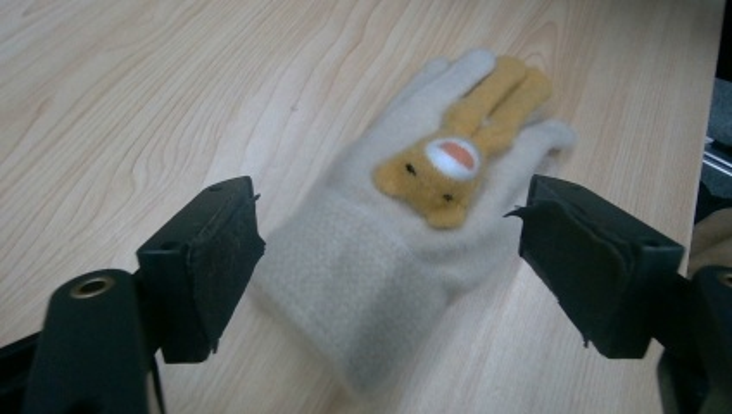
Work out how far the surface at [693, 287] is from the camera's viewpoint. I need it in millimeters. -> The depth is 65 millimeters.
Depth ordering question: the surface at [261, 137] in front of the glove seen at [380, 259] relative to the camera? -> no
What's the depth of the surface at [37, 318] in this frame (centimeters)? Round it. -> The camera is 16 centimeters from the surface at [37, 318].
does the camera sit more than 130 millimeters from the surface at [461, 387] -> yes
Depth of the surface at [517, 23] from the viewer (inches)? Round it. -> The surface at [517, 23] sits about 11 inches away.
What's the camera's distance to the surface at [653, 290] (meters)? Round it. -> About 0.07 meters.
